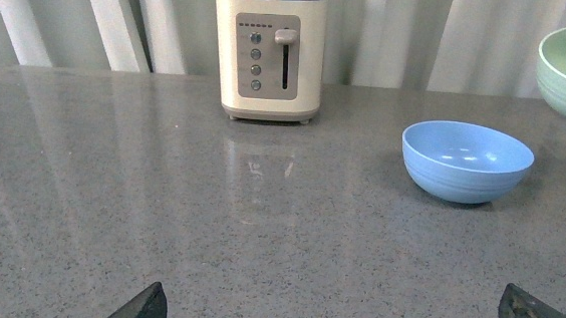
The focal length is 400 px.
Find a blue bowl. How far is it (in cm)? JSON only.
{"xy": [451, 154], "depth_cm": 48.4}
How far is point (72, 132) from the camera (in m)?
0.565
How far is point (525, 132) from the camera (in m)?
0.629
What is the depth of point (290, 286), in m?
0.312
